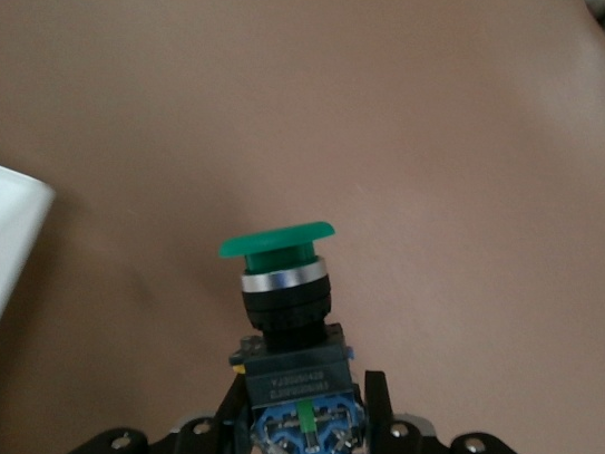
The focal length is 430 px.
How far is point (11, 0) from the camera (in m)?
0.310
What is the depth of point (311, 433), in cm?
13.9
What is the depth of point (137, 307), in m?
0.307
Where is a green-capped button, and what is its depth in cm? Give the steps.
Location: (276, 249)
Opposite edges: (275, 230), (282, 268)
Apparent size = sqrt((282 - 275)^2 + (268 - 230)^2) = 39 px
Real size ≈ 1.3 cm
Distance from the camera = focal length * real size / apparent size = 430 * 1.3 / 39 = 14.3 cm
